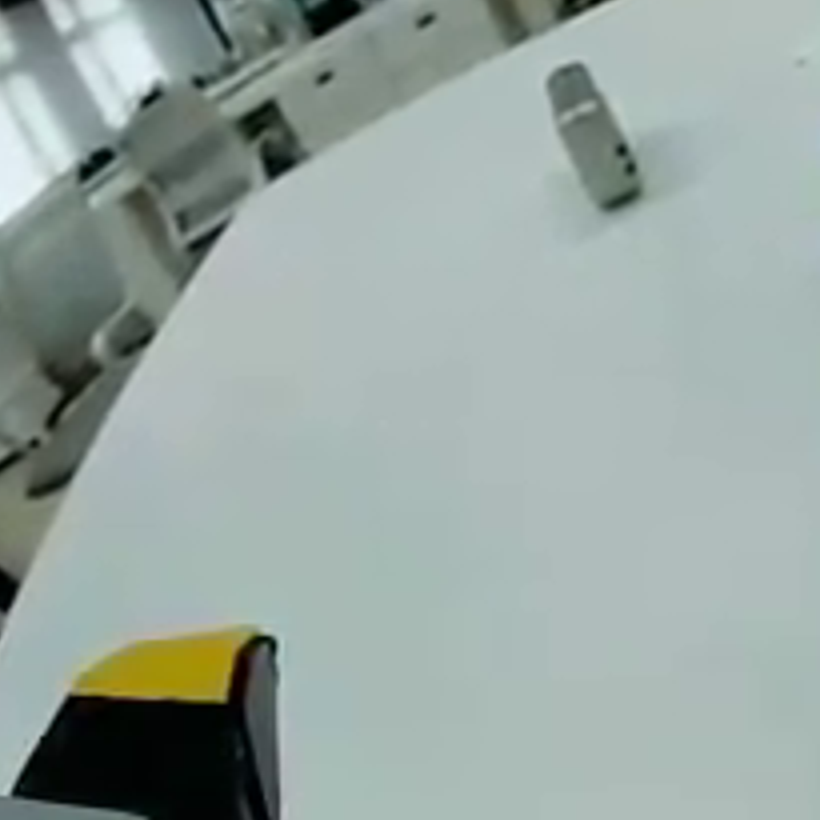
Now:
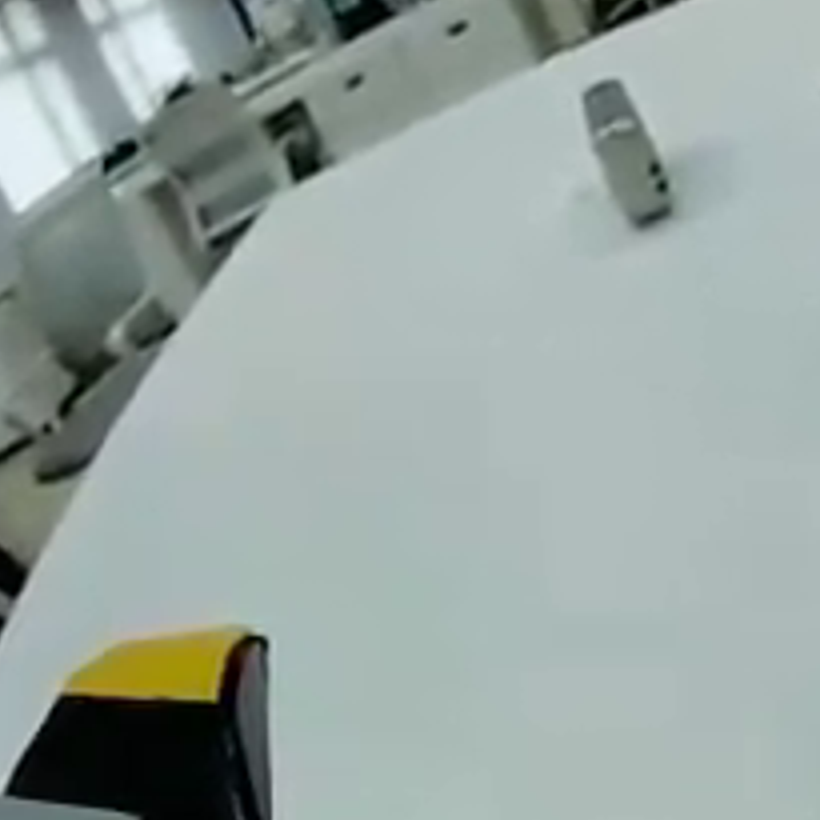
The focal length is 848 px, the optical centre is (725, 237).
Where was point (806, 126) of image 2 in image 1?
[773, 101]
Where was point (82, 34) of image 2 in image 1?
[53, 44]
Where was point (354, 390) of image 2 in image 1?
[330, 385]
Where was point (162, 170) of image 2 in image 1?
[137, 176]
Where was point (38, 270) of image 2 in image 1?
[18, 282]
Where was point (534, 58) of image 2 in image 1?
[502, 45]
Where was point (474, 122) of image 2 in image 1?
[443, 112]
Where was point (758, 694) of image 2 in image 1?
[739, 675]
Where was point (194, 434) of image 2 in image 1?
[175, 438]
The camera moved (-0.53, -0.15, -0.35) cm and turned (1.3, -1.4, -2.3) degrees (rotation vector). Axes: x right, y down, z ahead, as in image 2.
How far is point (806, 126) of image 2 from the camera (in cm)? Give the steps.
Same point in image 1: (773, 101)
Lens distortion: small
Corrected for the turn = (773, 101) rotated by (-1.3, 1.4, 2.3) degrees = (799, 123)
Shift in x = 799 - 806 = -7 px, too small to triangulate
Depth ≈ 57.2 cm
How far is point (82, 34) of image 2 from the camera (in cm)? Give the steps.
Same point in image 1: (53, 44)
Lens distortion: too large to triangulate
Depth ≈ 437.2 cm
